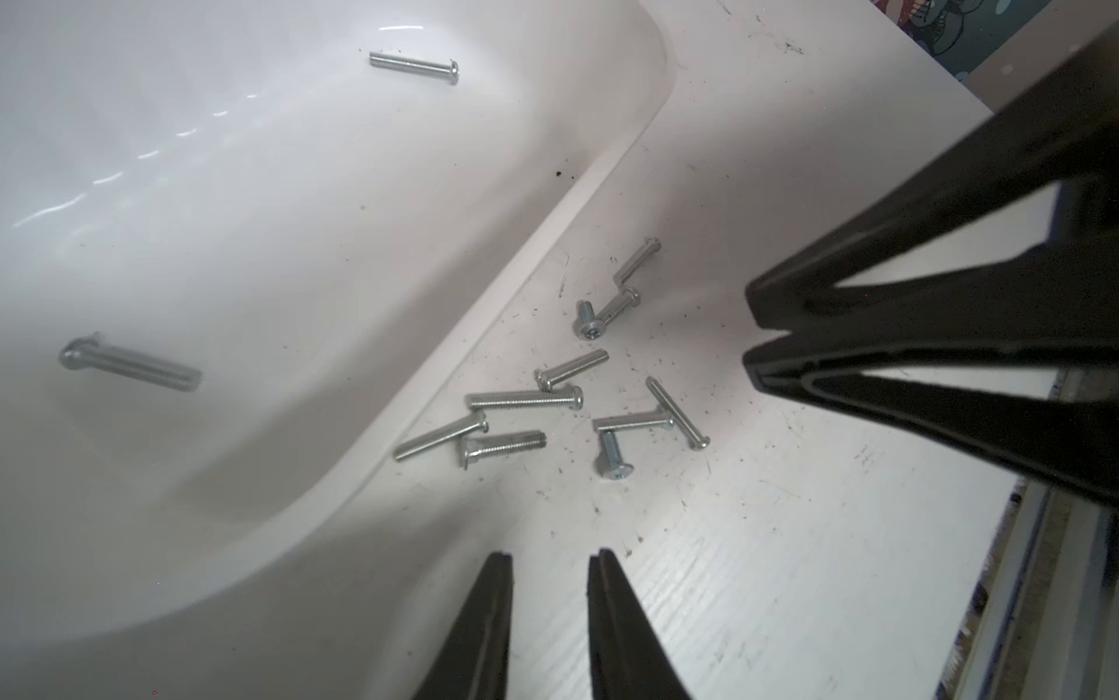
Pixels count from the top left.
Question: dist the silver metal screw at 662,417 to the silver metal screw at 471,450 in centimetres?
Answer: A straight line from the silver metal screw at 662,417 to the silver metal screw at 471,450 would be 8 centimeters long.

